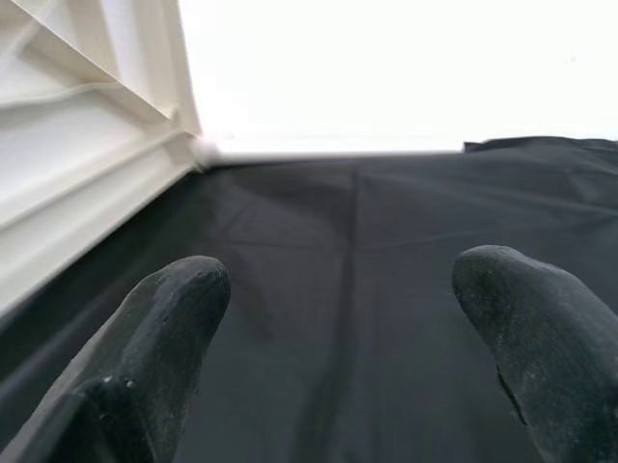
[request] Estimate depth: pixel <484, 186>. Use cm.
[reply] 35.5 cm
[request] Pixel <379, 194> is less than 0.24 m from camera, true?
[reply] no
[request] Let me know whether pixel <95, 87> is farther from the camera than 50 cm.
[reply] no
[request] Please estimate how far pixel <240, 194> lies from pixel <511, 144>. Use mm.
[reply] 345 mm
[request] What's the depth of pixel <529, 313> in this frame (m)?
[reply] 0.073 m
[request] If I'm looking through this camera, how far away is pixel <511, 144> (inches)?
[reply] 19.2 in
